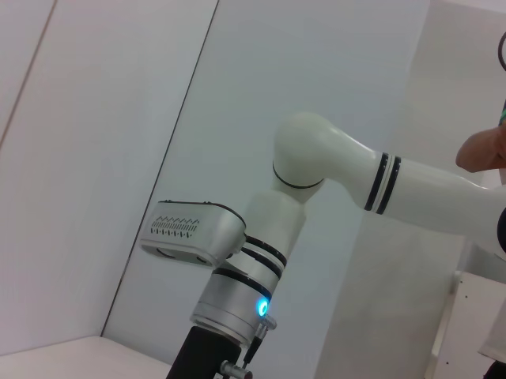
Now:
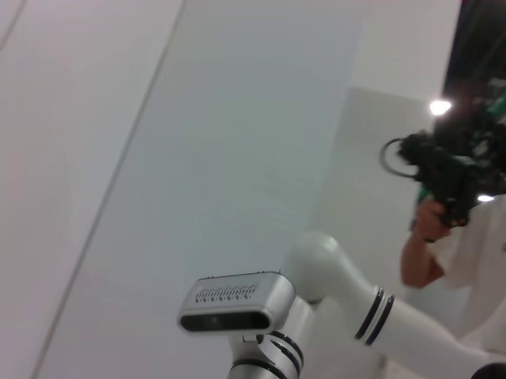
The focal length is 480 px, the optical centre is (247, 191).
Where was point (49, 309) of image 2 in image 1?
[130, 220]
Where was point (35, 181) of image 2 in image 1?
[114, 95]
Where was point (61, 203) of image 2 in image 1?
[138, 119]
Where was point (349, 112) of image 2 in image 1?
[430, 27]
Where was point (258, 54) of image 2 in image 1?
out of view
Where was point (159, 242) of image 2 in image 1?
[231, 160]
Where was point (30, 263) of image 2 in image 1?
[112, 175]
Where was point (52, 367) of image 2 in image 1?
[135, 273]
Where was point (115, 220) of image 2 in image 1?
[188, 138]
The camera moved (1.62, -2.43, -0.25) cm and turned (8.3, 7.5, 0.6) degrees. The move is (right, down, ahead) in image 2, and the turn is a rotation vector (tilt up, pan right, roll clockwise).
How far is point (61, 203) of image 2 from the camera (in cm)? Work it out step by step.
In image 1: (138, 119)
Lens distortion: small
With the camera's turn undone = (138, 119) rotated by (-8.3, -7.5, -0.6) degrees = (71, 189)
Shift in y = 189 − 203 = -14 px
Pixels from centre = 189 − 191 = -2 px
Depth = (focal length × move down − pixels from centre × move ahead) / shift = (480 × (-2.43) − (-2) × (-0.25)) / (-14) = (-1166.4 − 0.5) / (-14) = -1166.9 / (-14) = 83.4 cm
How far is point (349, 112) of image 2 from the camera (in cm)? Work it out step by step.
In image 1: (430, 27)
Lens distortion: small
With the camera's turn undone = (430, 27) rotated by (-8.3, -7.5, -0.6) degrees = (355, 105)
Shift in y = 105 − 112 = -7 px, too small to triangulate
Depth ≈ 200.3 cm
